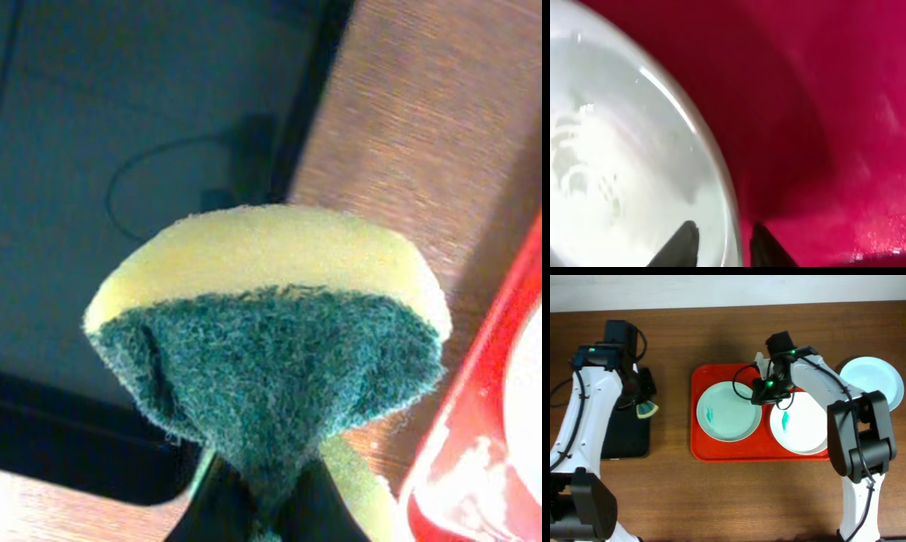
Q: how much left or right till im lined up with the smeared plate near (591, 157)
Reply in plain English.
A: Best guess: 6.6 centimetres left.
Q: Please report the left/right offset of the tray near (850, 118) from the gripper. Reply in plain English.
A: About 4.1 centimetres right.
Q: how much up/down does the arm need to go, in the gripper's own frame, to face the smeared plate near (591, 157) straight on
Reply in plain English.
A: Approximately 1.0 centimetres up.
Q: Along the approach direction, how far must the gripper still advance to reach the smeared plate near (591, 157)? Reply in plain English.
A: About 4.0 centimetres, forward only.
